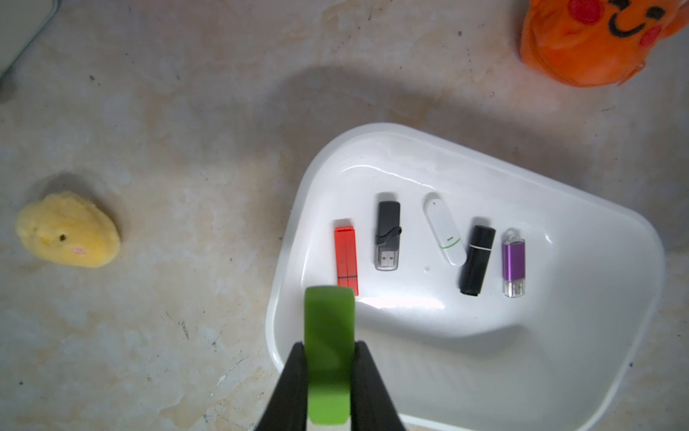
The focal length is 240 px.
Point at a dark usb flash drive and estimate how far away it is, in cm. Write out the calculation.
Position in the image: (388, 231)
Edge pixels: (385, 270), (391, 201)
Size in pixels = sqrt((391 - 385)**2 + (270 - 201)**2) = 69 px
Real size ~ 5.6 cm
Depth = focal length * real size / size in pixels = 240 * 5.6 / 69 = 19.5 cm
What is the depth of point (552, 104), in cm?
20.1
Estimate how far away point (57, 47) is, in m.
0.176
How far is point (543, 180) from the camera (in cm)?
14.0
